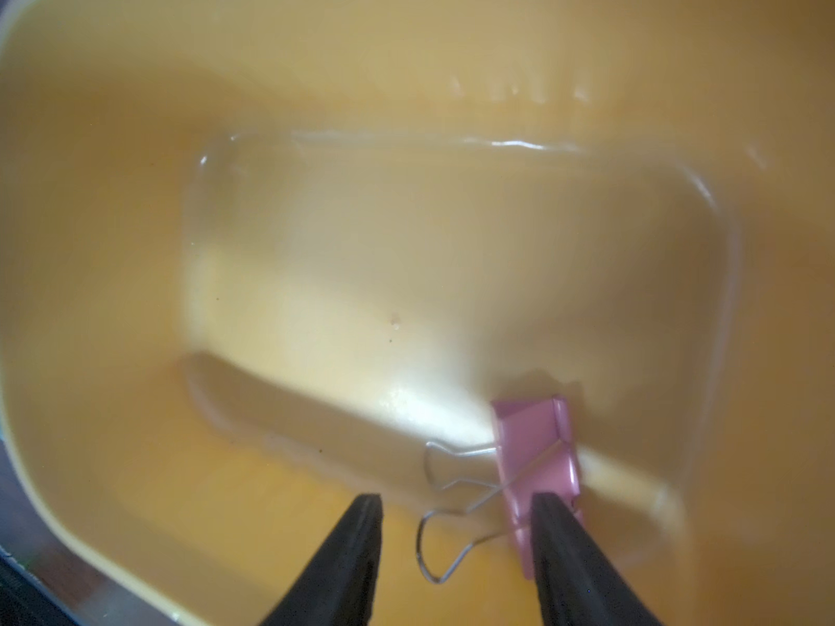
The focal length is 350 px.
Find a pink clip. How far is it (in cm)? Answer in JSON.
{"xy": [531, 424], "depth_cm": 12.2}
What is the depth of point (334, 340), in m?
0.154
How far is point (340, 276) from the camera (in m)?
0.151
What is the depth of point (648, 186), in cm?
11.3
